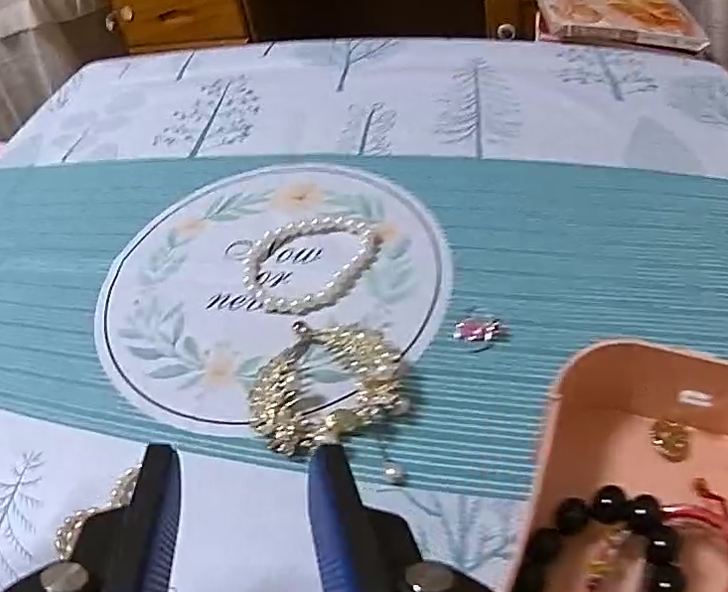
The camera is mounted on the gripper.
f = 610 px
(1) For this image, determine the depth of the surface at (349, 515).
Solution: Around 10.0 centimeters.
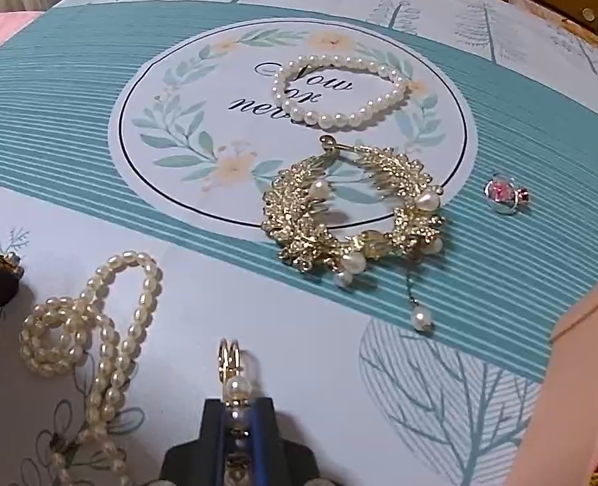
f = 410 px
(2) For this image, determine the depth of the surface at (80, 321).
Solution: Around 13.8 centimeters.
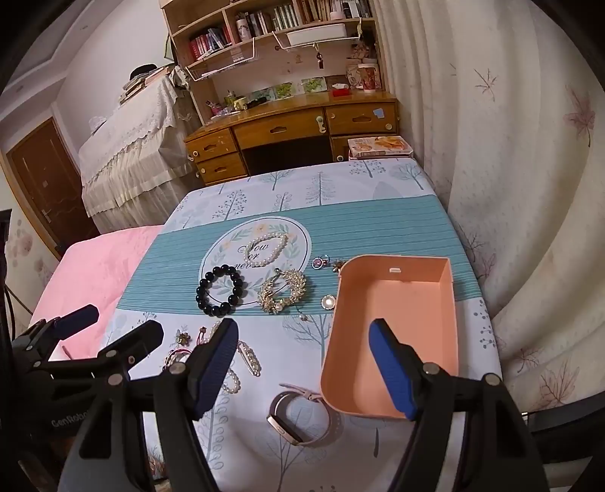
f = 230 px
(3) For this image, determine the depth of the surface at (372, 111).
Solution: Around 87.8 centimeters.
